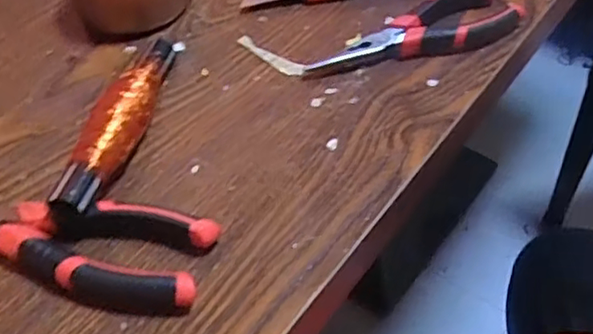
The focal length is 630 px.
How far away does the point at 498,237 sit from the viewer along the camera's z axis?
1.159m

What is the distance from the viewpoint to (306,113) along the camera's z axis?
416mm

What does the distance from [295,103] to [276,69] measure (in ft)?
0.127

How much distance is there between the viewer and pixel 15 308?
343 mm

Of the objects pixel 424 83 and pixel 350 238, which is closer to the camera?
pixel 350 238

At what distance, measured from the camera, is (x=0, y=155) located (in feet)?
1.353

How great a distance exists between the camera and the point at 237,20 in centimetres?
48.2

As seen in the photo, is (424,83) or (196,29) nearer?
(424,83)

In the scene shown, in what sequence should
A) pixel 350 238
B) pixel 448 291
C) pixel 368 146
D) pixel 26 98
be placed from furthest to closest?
pixel 448 291 > pixel 26 98 > pixel 368 146 > pixel 350 238

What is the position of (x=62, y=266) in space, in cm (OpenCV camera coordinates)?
(-12.1, 5.1, 33.8)

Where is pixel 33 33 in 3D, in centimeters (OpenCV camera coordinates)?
(-20.0, -10.2, 49.1)

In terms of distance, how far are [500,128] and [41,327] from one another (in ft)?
3.591

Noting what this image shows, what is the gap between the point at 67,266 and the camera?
13.27 inches

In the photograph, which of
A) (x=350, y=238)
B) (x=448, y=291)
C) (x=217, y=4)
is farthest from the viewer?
(x=448, y=291)

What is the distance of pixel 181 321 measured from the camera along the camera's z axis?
330 mm

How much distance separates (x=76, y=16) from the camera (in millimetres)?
494

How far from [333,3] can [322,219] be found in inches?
7.53

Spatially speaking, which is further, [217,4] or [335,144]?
[217,4]

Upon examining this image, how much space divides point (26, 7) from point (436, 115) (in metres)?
0.341

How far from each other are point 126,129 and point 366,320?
804mm

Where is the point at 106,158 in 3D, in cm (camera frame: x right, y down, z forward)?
(-11.0, -0.5, 37.4)

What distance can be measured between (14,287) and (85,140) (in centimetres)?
8.8

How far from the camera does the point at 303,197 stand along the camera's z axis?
37.3 centimetres
